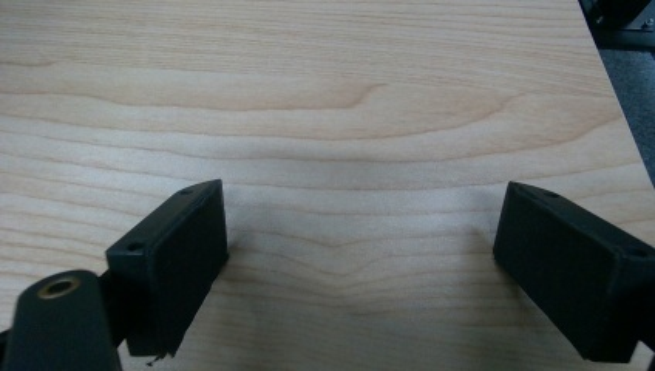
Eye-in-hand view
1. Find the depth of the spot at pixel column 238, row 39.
0.146m
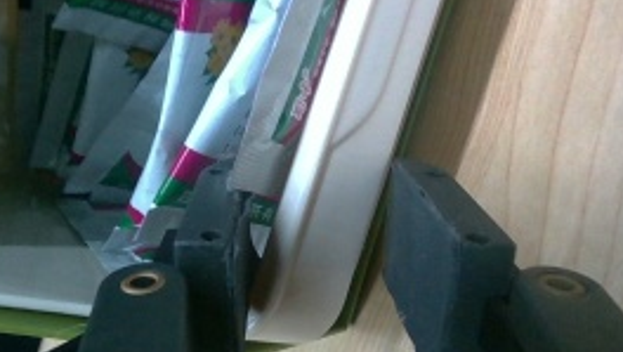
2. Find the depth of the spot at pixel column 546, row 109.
0.129m
